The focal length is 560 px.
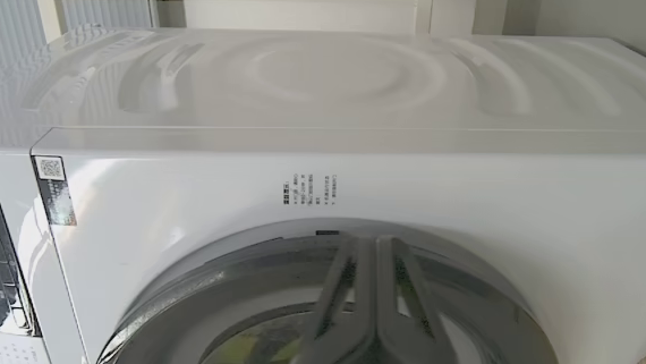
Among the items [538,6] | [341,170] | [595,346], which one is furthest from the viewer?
[538,6]

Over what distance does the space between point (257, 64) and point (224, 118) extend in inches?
4.73

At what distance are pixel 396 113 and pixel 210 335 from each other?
0.266m

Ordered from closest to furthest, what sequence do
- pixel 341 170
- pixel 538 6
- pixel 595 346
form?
pixel 341 170 < pixel 595 346 < pixel 538 6

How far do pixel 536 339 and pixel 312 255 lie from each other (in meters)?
0.225

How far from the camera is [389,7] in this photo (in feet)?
3.858

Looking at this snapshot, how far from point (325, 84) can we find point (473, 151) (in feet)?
0.555

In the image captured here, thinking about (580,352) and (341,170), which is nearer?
(341,170)

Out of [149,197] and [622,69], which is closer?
[149,197]

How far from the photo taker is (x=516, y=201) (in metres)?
0.469

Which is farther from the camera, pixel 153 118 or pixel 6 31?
pixel 6 31

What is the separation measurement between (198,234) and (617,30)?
69.6 cm

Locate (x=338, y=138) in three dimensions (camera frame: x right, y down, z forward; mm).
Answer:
(13, -35, 457)

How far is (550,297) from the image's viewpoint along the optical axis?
1.731ft

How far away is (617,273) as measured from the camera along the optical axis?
51.4 cm

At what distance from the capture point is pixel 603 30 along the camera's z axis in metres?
0.846

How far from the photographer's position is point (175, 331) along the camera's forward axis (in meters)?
0.504

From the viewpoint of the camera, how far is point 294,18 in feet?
3.907

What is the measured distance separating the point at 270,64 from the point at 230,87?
0.068 m

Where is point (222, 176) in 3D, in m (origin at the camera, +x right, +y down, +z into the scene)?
(-0.080, -0.005, 0.455)

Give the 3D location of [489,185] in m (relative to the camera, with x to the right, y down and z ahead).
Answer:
(0.140, 0.003, 0.460)

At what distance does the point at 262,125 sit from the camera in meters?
0.472

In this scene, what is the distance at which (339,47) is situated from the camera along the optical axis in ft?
2.066
